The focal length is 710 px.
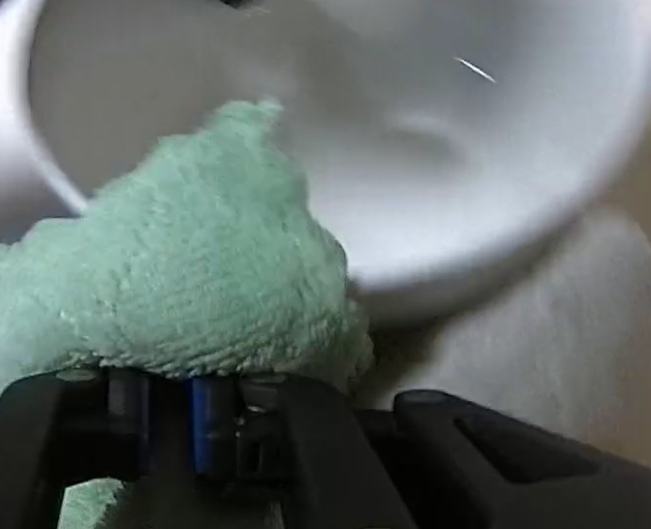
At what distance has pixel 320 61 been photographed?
0.24 metres

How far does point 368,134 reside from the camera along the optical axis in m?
0.24

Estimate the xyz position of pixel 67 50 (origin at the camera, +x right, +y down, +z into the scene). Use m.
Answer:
(-0.071, -0.059, 0.185)

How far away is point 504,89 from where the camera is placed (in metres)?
0.22

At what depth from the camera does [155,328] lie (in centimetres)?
10.4

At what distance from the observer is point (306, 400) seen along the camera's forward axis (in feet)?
0.30

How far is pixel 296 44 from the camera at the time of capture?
238 millimetres

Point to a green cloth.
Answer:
(170, 276)

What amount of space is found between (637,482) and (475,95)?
0.18 m

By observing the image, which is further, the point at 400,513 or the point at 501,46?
the point at 501,46

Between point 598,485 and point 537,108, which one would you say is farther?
point 537,108

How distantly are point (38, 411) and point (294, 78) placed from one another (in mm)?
179

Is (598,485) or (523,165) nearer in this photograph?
(598,485)

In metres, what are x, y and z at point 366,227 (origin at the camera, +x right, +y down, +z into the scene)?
(0.013, -0.011, 0.222)

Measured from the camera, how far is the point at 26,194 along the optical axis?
0.24 metres

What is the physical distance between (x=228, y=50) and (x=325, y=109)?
0.04 meters

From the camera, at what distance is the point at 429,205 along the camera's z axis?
22.4 centimetres

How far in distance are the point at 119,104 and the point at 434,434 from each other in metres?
0.15
